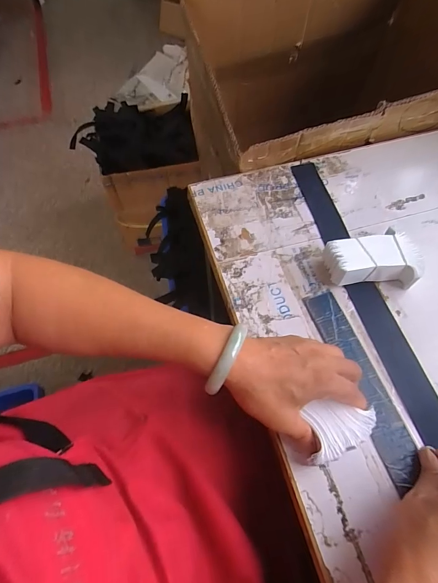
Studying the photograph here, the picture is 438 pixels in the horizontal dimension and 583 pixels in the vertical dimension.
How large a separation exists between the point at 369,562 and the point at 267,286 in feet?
0.937

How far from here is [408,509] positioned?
27.4 cm

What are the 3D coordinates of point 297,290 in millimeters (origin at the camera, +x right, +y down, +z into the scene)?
(100, -1, 426)

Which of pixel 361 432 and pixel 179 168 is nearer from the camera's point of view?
pixel 361 432

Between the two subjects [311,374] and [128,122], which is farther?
[128,122]

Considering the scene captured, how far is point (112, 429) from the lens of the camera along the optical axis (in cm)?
35.1

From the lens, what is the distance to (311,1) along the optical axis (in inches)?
25.23

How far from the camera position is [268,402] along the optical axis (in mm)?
284

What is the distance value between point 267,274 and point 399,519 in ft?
0.914

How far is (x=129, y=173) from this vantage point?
40.77 inches

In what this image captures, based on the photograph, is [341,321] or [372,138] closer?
[341,321]

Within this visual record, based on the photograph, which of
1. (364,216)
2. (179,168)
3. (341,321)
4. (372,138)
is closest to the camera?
(341,321)

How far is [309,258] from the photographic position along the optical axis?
45.1 cm

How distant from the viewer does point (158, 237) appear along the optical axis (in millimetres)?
1276

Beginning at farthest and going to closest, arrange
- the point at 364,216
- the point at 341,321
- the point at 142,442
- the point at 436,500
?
the point at 364,216 → the point at 341,321 → the point at 142,442 → the point at 436,500

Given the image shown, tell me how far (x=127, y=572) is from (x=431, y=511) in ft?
0.780

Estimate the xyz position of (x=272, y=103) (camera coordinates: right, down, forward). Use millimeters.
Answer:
(141, -497, 885)

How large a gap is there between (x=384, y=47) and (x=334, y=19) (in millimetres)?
160

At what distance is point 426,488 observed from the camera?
28.7 centimetres

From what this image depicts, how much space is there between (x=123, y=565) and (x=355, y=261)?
37.1 cm

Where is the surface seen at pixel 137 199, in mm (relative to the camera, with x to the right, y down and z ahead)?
(-276, -312, 1129)

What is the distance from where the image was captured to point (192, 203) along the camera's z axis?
1.658 feet

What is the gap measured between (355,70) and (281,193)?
1.828ft
